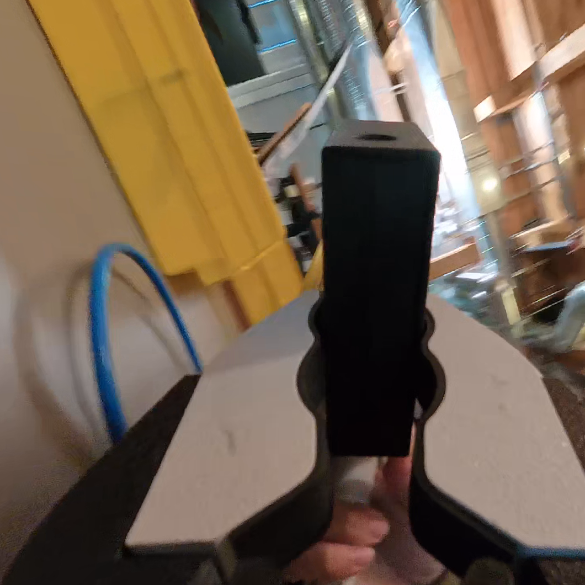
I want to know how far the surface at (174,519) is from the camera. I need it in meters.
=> I'd say 0.067 meters.
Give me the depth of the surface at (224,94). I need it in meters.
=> I'd estimate 0.368 meters.
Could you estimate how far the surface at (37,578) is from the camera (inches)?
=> The surface at (37,578) sits about 2.5 inches away.
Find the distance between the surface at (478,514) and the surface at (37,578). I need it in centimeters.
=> Roughly 6.0 centimeters.
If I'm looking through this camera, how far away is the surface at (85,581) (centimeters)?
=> Somewhere near 6.1 centimeters.
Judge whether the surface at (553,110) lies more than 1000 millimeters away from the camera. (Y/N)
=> Y
